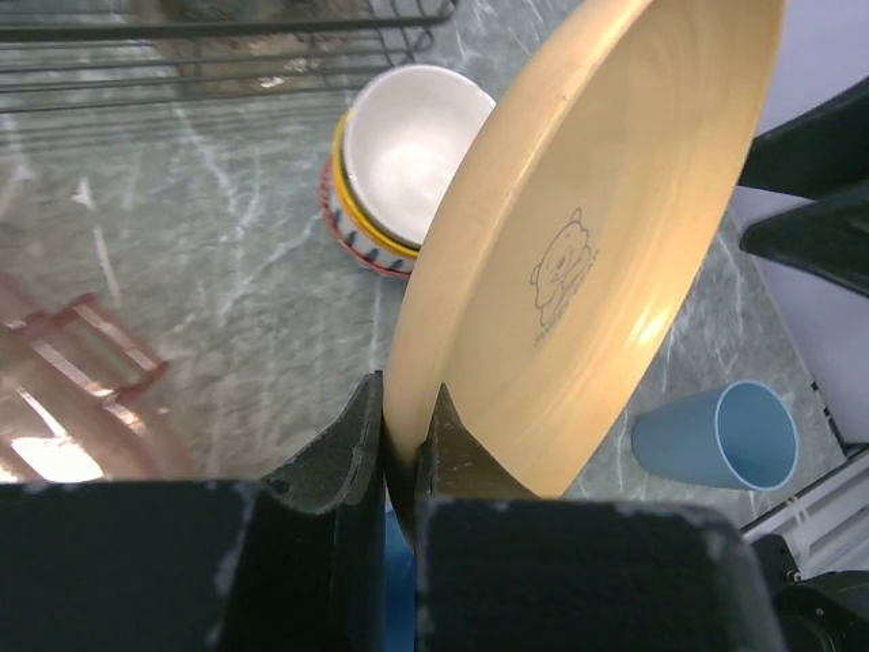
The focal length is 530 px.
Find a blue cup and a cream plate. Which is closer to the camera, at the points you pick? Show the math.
Blue cup: pixel (686, 438), depth ~ 39.1 cm
Cream plate: pixel (575, 227), depth ~ 18.3 cm
Comparison: 18.3 < 39.1
Closer: cream plate
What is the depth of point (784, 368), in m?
0.548
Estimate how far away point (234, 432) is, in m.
0.358
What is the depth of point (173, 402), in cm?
35.1
